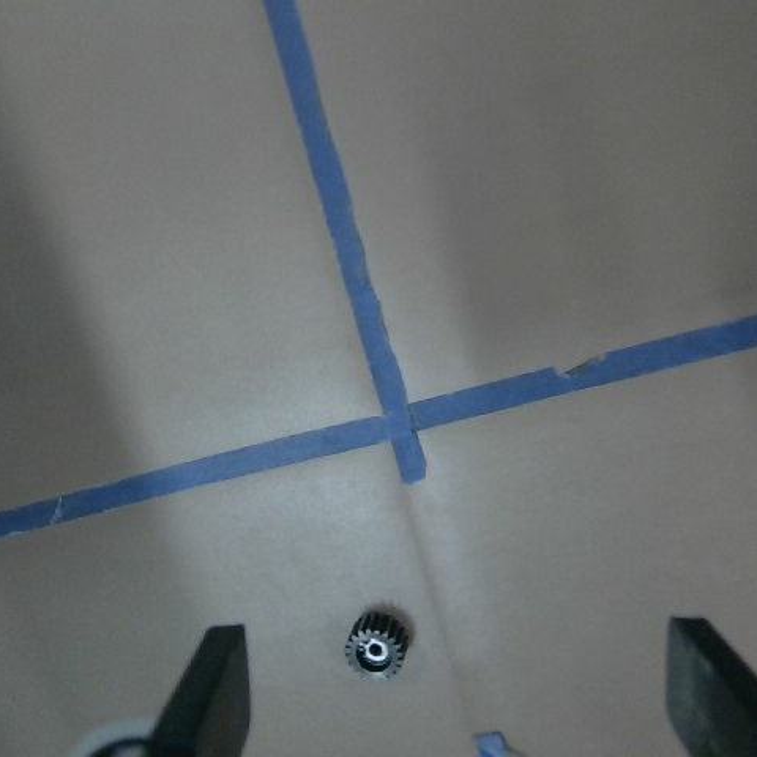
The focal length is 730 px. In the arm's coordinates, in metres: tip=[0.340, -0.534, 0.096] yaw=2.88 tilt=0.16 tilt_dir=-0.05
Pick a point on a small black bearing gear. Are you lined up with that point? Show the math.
Small black bearing gear: pixel (380, 639)
Spot straight below the gripper: (478, 505)
Offset right in the image ≈ -0.035 m
Offset up in the image ≈ -0.050 m
Image right, in the arm's axes = (cos(yaw), sin(yaw)) = (cos(2.88), sin(2.88)) = (-0.966, 0.259)
Image up, in the arm's axes = (-sin(yaw), cos(yaw)) = (-0.259, -0.966)
Move = offset right × image right + offset up × image up = -0.035 × (-0.966, 0.259) + (-0.050) × (-0.259, -0.966) = (0.047, 0.039) m
Goal = tip + move = (0.340, -0.534) + (0.047, 0.039) = (0.387, -0.495) m
Distance to move = √(0.047² + 0.039²) = 0.061 m
Lined up (within 0.02 m)? 0.061 ≥ 0.02, so no
